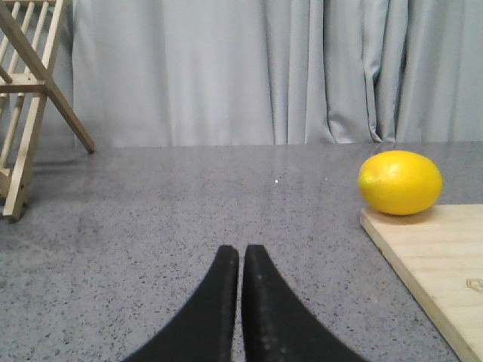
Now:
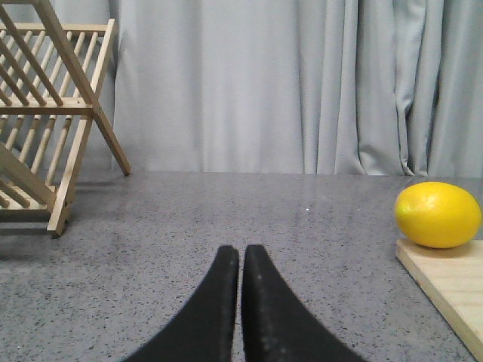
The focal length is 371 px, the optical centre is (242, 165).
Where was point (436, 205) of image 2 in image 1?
[398, 174]
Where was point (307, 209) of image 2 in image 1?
[276, 180]
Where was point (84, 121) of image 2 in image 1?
[37, 99]
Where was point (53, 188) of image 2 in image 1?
[7, 171]
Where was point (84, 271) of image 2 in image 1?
[43, 255]
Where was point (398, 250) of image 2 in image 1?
[362, 218]
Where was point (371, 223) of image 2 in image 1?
[338, 192]
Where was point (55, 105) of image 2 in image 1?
[4, 82]
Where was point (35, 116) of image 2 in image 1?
out of view
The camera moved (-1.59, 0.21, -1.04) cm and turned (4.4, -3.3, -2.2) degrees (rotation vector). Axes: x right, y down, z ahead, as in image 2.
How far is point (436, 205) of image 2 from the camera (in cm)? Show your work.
In image 1: (398, 174)
Lens distortion: small
Without the rotation = (398, 174) rotated by (-4.4, 3.3, 2.2) degrees = (424, 210)
Shift in x = 424 - 436 = -12 px
Pixels from centre = 424 - 242 = 182 px
Depth = (focal length × move right - pixels from centre × move ahead) / shift = (371 × (-1.59) - 182 × (-1.04)) / (-12) = (-589.89 - (-189.28)) / (-12) = -400.61 / (-12) = 33.4 cm
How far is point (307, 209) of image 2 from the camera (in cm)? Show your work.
In image 1: (276, 180)
Lens distortion: small
Without the rotation = (276, 180) rotated by (-4.4, 3.3, 2.2) degrees = (297, 211)
Shift in x = 297 - 307 = -10 px
Pixels from centre = 297 - 242 = 55 px
Depth = (focal length × move right - pixels from centre × move ahead) / shift = (371 × (-1.59) - 55 × (-1.04)) / (-10) = (-589.89 - (-57.2)) / (-10) = -532.69 / (-10) = 53.3 cm
